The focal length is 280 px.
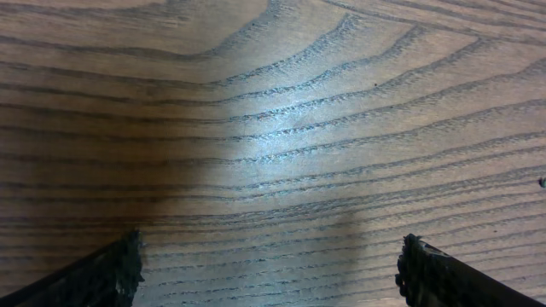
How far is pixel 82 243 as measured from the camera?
9.5cm

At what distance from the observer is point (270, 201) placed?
0.109 m

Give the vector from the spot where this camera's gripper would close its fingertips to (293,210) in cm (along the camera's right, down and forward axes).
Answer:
(0.9, -1.1, 1.6)

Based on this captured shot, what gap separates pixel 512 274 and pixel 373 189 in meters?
0.094

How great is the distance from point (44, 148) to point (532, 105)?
0.678ft

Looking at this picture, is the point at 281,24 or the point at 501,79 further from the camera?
the point at 501,79

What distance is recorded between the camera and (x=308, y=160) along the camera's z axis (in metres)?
0.110

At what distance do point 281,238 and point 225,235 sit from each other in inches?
0.87

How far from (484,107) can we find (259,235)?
117 millimetres

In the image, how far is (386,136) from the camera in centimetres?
11.7

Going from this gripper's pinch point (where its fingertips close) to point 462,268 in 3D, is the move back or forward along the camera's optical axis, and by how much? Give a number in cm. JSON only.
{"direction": "back", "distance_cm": 2.5}

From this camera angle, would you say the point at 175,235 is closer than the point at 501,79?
Yes

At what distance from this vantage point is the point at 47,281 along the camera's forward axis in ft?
0.204

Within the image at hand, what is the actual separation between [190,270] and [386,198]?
0.280 feet

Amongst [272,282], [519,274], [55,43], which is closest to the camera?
[55,43]

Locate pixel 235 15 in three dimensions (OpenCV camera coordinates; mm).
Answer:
(-14, -50, 100)

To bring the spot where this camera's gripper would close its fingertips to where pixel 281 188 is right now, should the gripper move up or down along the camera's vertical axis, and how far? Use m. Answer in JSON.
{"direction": "up", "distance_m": 0.020}

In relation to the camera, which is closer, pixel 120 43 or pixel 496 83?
pixel 120 43

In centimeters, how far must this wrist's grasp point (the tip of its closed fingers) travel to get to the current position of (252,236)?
1.5

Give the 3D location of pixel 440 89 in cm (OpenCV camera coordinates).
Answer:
(7.3, -2.9, 12.1)

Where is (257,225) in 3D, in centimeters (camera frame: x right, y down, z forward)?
(-0.6, 2.8, 10.9)

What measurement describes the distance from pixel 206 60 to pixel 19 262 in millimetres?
93

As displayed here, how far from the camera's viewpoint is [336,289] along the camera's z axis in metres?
0.119

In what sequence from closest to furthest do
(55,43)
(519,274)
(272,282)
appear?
(55,43), (272,282), (519,274)

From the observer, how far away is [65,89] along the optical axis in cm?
9.0

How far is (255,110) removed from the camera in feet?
0.341

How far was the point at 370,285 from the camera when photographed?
0.122 m
